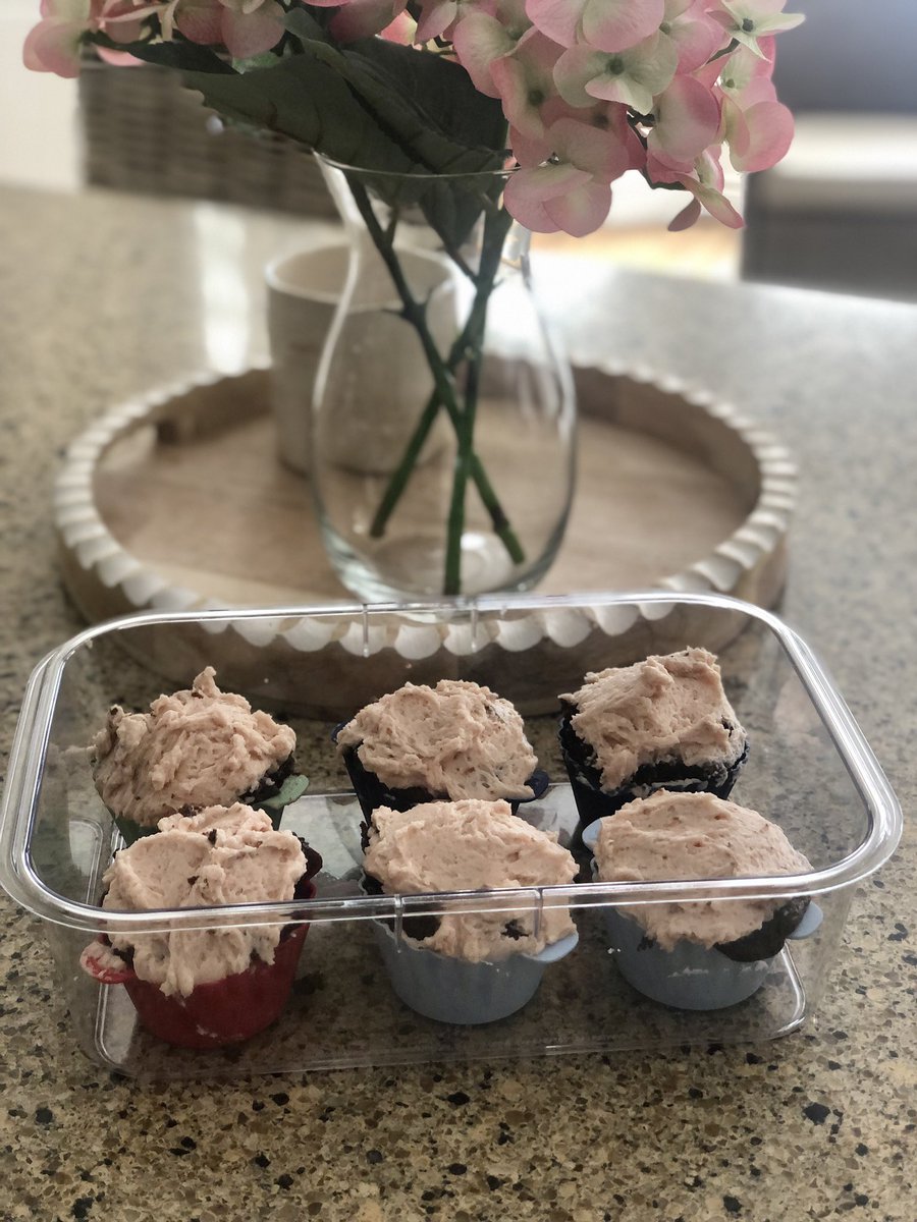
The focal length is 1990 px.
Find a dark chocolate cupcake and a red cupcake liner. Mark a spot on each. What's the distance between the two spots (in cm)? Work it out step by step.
Dark chocolate cupcake: at (699, 927), depth ≈ 63.3 cm
Red cupcake liner: at (216, 997), depth ≈ 63.0 cm
Difference across the image ≈ 15.5 cm
Depth difference = 63.3 - 63.0 = 0.3 cm
Distance = sqrt(difference across the image^2 + depth difference^2) = sqrt(15.5^2 + 0.3^2) = 15.5 cm
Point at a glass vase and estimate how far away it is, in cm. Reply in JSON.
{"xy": [436, 396], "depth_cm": 86.0}
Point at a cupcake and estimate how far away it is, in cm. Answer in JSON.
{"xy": [210, 957], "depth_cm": 62.2}
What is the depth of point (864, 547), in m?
0.982
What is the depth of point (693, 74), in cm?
64.8
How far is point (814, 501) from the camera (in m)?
1.031
